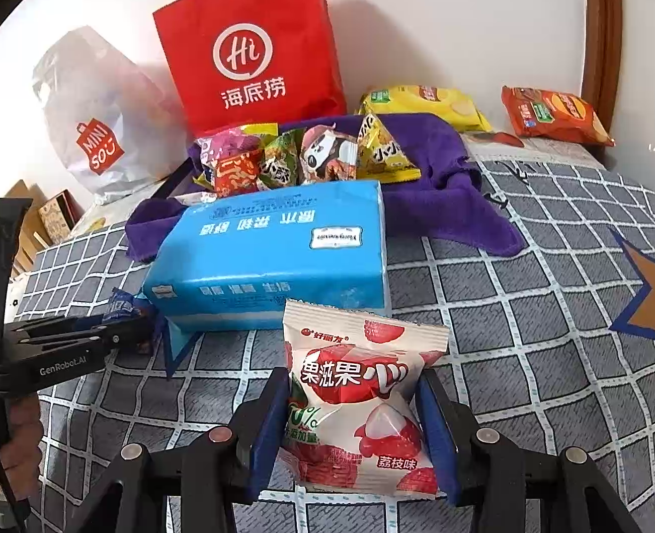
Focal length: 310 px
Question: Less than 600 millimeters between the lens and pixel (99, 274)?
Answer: Yes

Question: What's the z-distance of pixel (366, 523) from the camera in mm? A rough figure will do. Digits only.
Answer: 105

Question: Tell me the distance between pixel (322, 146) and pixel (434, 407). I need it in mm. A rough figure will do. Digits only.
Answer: 218

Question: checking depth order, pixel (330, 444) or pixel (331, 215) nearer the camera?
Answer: pixel (330, 444)

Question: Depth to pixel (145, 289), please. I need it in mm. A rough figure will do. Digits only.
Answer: 178

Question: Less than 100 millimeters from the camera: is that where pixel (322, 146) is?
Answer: No

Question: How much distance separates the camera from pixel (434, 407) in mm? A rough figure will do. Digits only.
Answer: 85

